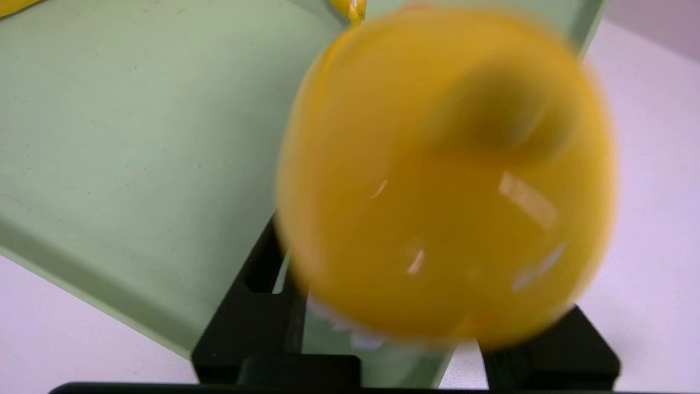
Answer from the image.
[request] Need depth of pixel (243, 115) from the camera. Measure in metres.
[reply] 0.159 meters
[request] Estimate how far pixel (152, 66) lies from pixel (393, 349) in the physical scene. Measure in metres.
[reply] 0.164 meters
[request] From this vantage point, how far off is pixel (193, 33)? Measure in metres.
[reply] 0.165 meters
[request] For this image, determine the depth of pixel (152, 66). Measure in metres.
[reply] 0.161 meters
[request] What's the z-distance of pixel (117, 65) from the camera? Measure in metres.
[reply] 0.161 meters
[request] Depth estimate for pixel (50, 104), please. Measure in metres.
[reply] 0.156 meters
[request] Let me know the depth of pixel (33, 65). Measure in metres.
[reply] 0.159 meters
[request] What is the distance between the camera and pixel (393, 349)? Measure in metres.
[reply] 0.144 meters
